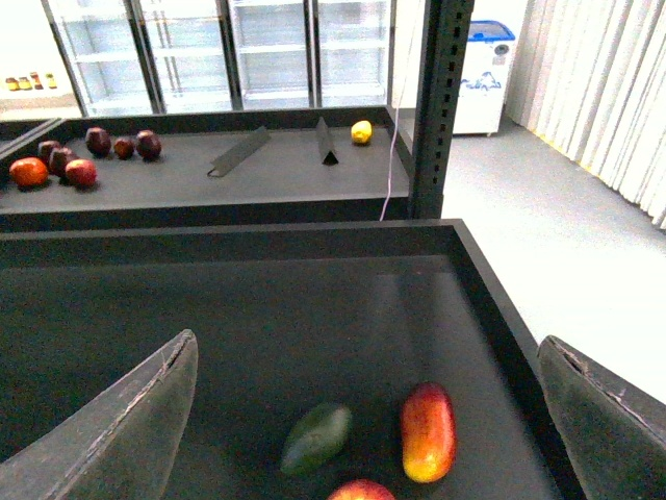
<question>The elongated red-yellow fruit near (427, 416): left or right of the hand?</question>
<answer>Right.</answer>
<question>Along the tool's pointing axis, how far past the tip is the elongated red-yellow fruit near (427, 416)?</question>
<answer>9.6in.</answer>
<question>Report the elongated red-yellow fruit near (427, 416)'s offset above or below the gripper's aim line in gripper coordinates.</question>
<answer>13.0in down.</answer>
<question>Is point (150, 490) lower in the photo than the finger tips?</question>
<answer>Yes.</answer>
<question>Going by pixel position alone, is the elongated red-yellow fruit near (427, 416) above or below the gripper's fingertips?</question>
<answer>Below.</answer>
